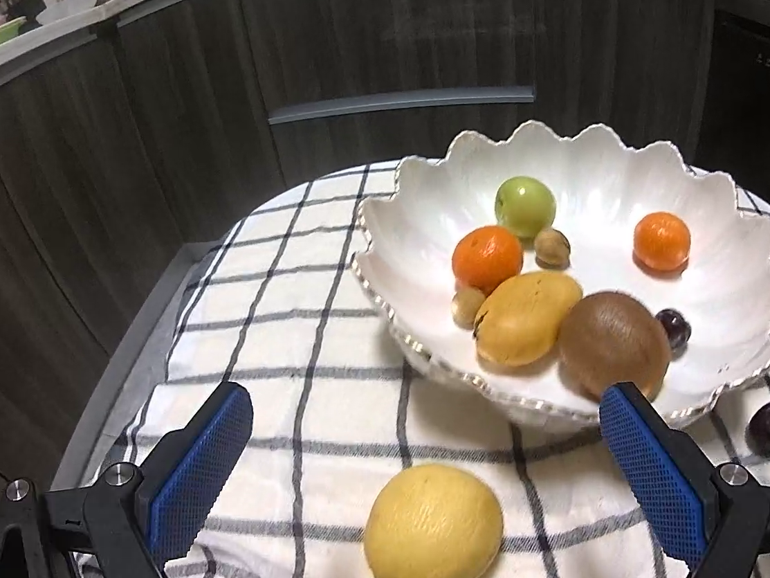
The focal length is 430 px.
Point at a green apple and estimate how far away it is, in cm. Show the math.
Pixel: (524, 206)
Opposite edges: (498, 186), (548, 226)
Apparent size = √((548 − 498)² + (226 − 186)²) = 64 px
Actual size ≈ 4.8 cm
Distance from the camera = focal length × actual size ÷ apparent size = 430 × 4.8 ÷ 64 = 32.2 cm
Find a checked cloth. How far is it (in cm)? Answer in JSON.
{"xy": [306, 347], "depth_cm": 27.5}
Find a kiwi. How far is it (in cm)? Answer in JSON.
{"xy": [614, 343], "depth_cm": 19.3}
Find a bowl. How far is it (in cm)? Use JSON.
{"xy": [432, 223], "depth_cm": 32.2}
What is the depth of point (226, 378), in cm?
25.6
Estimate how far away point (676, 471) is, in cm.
6.7
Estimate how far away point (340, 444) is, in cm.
21.8
